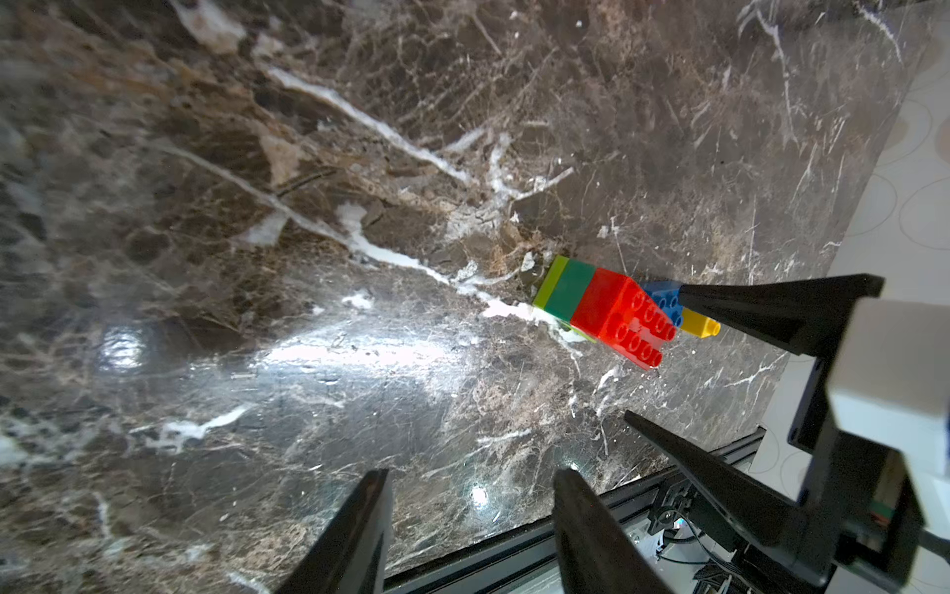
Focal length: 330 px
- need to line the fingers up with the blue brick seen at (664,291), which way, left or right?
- Right
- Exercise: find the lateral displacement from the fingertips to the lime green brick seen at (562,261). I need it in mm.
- 53 mm to the right
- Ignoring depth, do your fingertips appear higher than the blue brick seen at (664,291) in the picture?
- Nope
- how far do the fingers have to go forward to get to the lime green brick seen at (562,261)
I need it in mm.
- 117 mm
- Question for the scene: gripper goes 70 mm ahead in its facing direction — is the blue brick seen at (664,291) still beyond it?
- Yep
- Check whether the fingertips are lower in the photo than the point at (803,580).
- Nope
